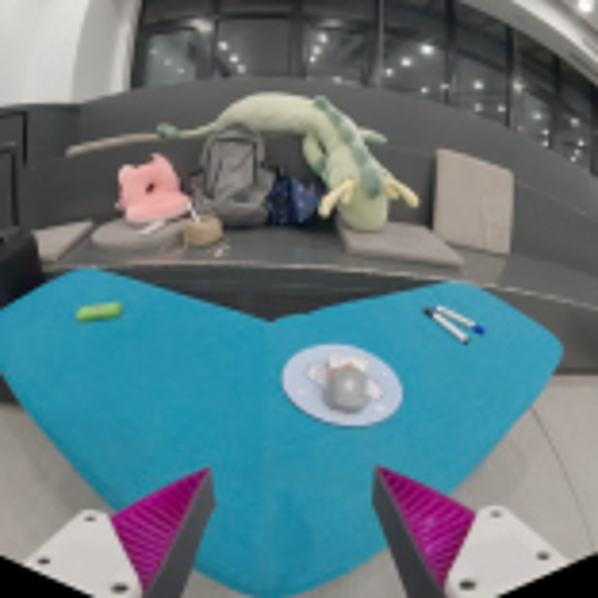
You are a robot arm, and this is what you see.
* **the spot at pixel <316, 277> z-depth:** 41 in
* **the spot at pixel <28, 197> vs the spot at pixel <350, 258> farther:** the spot at pixel <28, 197>
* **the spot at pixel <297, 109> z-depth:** 52 in
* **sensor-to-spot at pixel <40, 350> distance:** 22 in
